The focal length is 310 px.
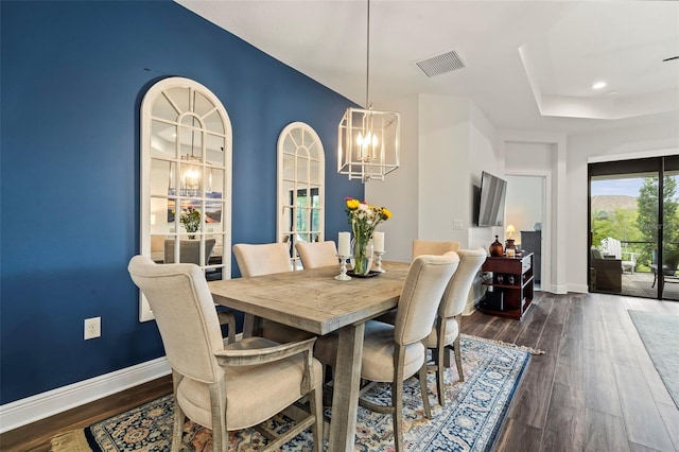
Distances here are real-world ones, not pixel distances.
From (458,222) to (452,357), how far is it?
1.83m

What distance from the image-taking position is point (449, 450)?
5.23 feet

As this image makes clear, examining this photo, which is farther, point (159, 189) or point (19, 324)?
point (159, 189)

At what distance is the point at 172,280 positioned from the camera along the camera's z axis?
43.0 inches

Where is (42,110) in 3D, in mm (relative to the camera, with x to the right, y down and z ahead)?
(-1766, -686, 1845)

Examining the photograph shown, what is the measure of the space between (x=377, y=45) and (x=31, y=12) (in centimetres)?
252

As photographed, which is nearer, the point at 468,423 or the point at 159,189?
the point at 468,423

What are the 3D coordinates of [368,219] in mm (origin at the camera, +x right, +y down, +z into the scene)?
(201, -48, 2137)

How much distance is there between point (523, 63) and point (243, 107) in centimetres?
296

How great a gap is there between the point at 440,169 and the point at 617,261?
389 centimetres

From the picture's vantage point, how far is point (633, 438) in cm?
171

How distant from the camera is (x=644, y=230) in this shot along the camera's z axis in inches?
202

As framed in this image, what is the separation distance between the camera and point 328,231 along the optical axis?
13.3 feet

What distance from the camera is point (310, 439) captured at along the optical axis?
5.42ft

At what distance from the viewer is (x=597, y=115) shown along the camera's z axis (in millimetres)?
4801

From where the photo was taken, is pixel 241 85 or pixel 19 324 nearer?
pixel 19 324

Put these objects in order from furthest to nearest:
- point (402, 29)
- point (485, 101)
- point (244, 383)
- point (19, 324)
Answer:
point (485, 101) → point (402, 29) → point (19, 324) → point (244, 383)

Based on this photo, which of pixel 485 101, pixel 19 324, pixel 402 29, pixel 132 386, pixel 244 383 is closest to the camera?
pixel 244 383

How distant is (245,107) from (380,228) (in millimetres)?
2458

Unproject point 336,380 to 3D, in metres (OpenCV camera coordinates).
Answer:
(-0.01, 0.73, 1.46)

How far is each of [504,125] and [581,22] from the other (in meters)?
2.37

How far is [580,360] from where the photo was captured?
8.98 feet

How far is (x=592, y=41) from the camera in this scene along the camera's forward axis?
3.26 meters
